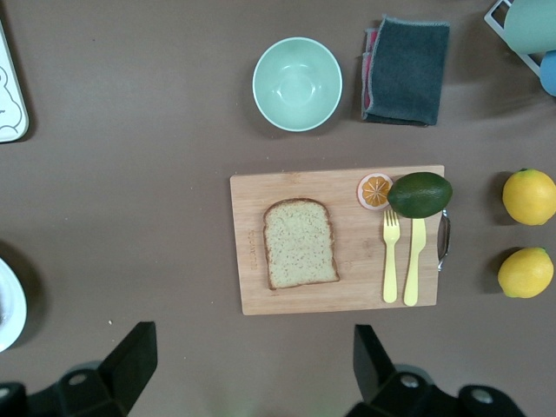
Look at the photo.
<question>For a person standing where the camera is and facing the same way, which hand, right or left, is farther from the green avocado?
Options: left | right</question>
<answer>left</answer>
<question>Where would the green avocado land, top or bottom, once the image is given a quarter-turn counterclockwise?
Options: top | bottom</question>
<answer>top</answer>
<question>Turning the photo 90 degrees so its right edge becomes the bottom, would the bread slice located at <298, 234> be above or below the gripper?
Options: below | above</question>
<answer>below</answer>
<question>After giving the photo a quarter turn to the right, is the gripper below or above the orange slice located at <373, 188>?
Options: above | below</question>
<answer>above</answer>
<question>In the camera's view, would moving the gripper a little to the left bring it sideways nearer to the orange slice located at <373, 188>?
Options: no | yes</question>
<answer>no</answer>
